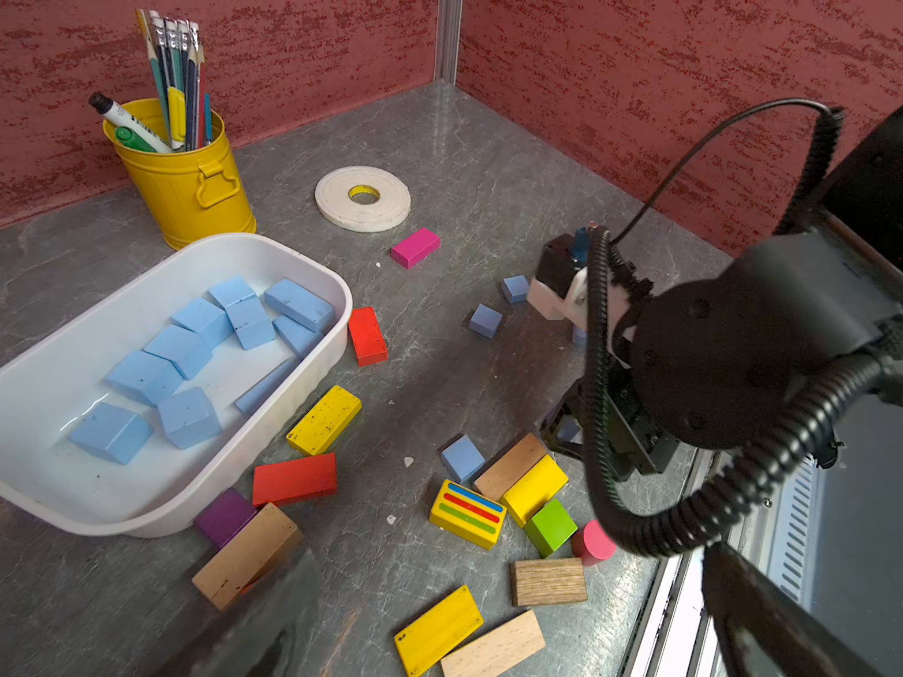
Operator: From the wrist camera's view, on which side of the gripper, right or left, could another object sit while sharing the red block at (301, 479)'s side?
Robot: Left.
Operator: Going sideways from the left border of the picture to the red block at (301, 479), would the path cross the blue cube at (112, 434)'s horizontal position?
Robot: Yes.
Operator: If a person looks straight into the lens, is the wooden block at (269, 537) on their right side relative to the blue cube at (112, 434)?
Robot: No.
